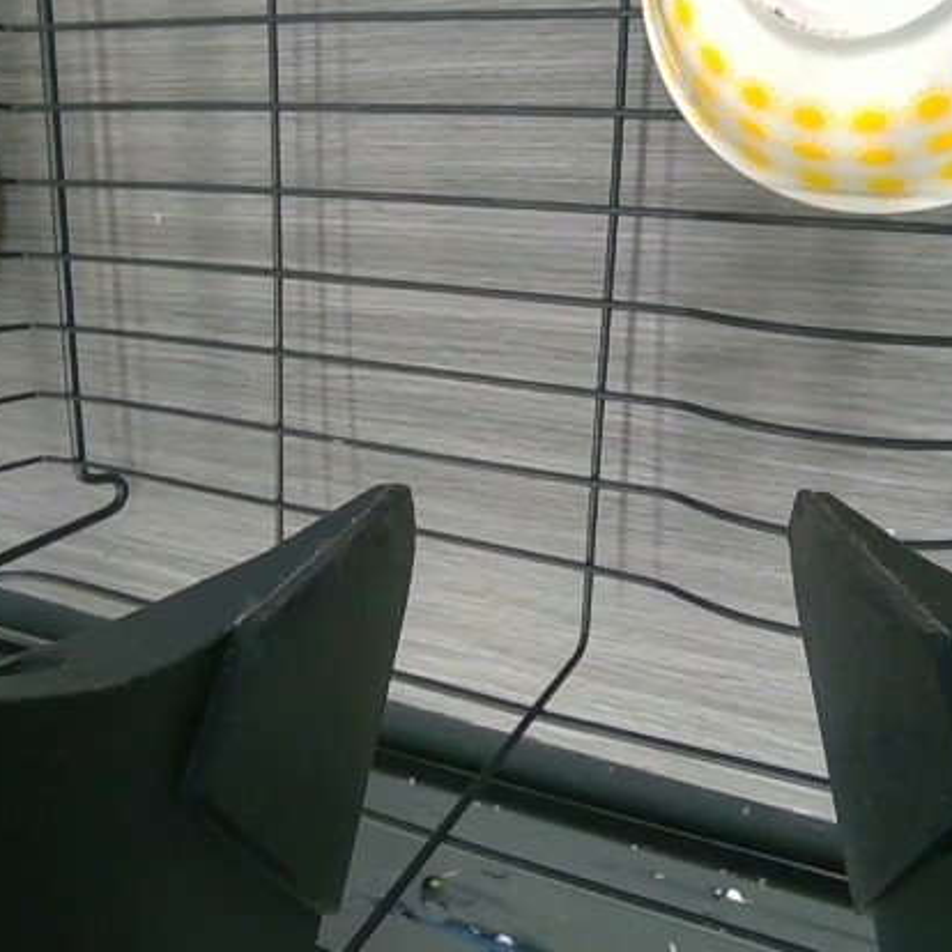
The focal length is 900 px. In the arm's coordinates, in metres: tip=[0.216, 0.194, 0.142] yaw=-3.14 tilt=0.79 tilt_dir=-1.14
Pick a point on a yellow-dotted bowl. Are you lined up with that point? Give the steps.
Yellow-dotted bowl: pixel (888, 26)
Spot straight below the gripper: (772, 393)
Error right in the picture ≈ 0.036 m
Error up in the picture ≈ 0.084 m
Picture right, in the arm's axes = (cos(yaw), sin(yaw)) = (cos(-3.14), sin(-3.14)) = (-1.000, -0.002)
Picture up, in the arm's axes = (-sin(yaw), cos(yaw)) = (0.002, -1.000)
Move = error right * picture right + error up * picture up = 0.036 * (-1.000, -0.002) + 0.084 * (0.002, -1.000) = (-0.036, -0.084) m
Target = tip + move = (0.216, 0.194) + (-0.036, -0.084) = (0.180, 0.110) m
Length of the move = sqrt((-0.036)^2 + (-0.084)^2) = 0.091 m
Lined up (within 0.02 m)? 0.091 >= 0.02, so no
